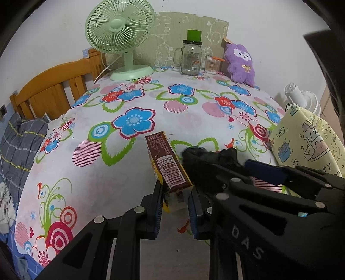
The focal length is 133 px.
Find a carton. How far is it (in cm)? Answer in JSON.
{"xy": [167, 163], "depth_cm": 10.9}
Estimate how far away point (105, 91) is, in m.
0.33
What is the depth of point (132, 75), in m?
0.39
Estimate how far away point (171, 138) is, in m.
0.21
